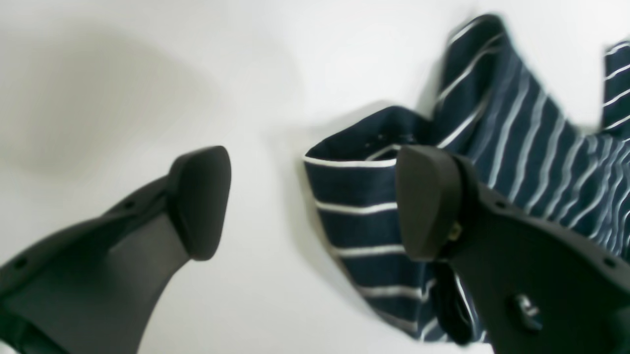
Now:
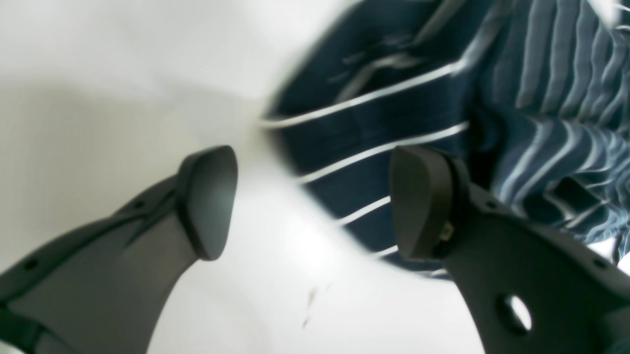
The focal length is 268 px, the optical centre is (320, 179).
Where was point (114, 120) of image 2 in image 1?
[294, 142]
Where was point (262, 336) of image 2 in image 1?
[347, 313]
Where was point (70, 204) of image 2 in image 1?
[260, 191]
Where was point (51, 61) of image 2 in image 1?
[272, 103]
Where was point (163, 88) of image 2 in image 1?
[322, 125]
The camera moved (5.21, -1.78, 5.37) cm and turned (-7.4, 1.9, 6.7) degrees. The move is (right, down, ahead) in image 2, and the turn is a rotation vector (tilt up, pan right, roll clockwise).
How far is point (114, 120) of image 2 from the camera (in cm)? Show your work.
In image 1: (294, 142)
Lens distortion: small
Without the rotation = (294, 142) rotated by (7.4, -1.9, -6.7) degrees = (278, 110)
Shift in x = 278 - 114 = 164 px
Pixels from centre = 278 - 320 = -42 px
Depth = (focal length * move right - pixels from centre * move ahead) / shift = (268 * 5.21 - (-42) * 5.37) / 164 = (1396.28 - (-225.54)) / 164 = 1621.82 / 164 = 9.9 cm
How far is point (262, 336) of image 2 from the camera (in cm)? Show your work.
In image 1: (347, 313)
Lens distortion: small
Without the rotation = (347, 313) rotated by (7.4, -1.9, -6.7) degrees = (350, 269)
Shift in x = 350 - 262 = 88 px
Pixels from centre = 350 - 320 = 30 px
Depth = (focal length * move right - pixels from centre * move ahead) / shift = (268 * 5.21 - 30 * 5.37) / 88 = (1396.28 - 161.1) / 88 = 1235.18 / 88 = 14.0 cm
